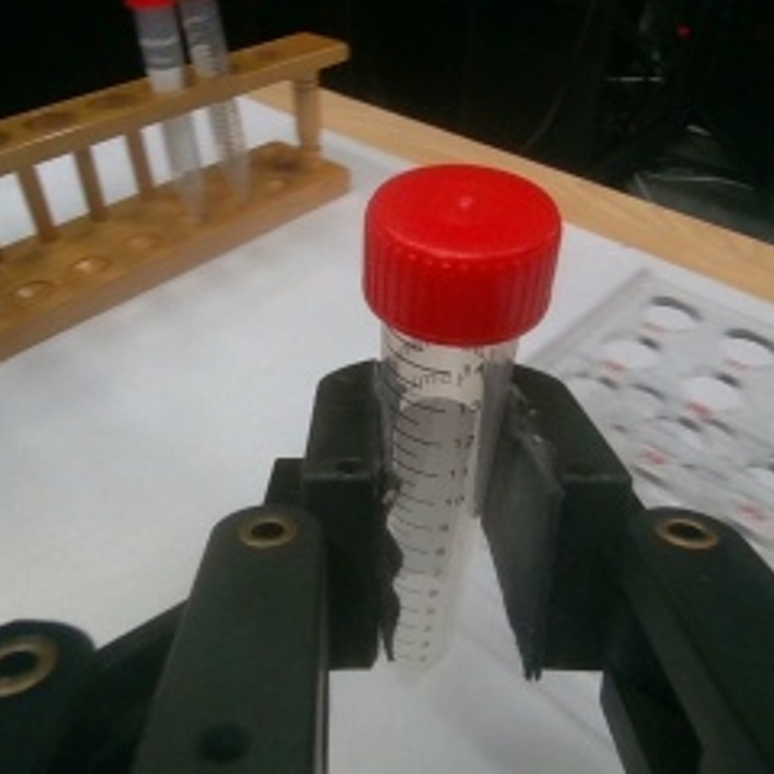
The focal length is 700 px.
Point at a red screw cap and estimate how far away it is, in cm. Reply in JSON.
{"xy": [466, 224], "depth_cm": 5.8}
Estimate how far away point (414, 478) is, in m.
0.080
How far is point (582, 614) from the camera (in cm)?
7.7
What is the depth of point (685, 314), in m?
0.212
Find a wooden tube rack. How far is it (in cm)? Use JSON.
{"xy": [14, 295], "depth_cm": 32.1}
